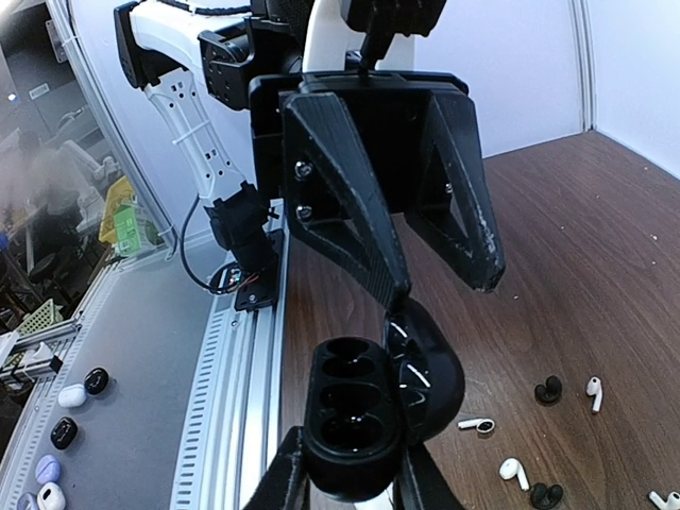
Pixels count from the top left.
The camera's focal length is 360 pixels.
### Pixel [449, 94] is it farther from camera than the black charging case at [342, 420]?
yes

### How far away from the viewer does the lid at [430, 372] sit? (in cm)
Around 8.2cm.

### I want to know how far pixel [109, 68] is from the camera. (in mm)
546mm, roughly.

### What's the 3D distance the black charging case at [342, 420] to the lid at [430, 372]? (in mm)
About 24mm, straight-line.

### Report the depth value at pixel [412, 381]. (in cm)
Estimated at 8.4cm.

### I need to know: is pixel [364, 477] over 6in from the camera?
no

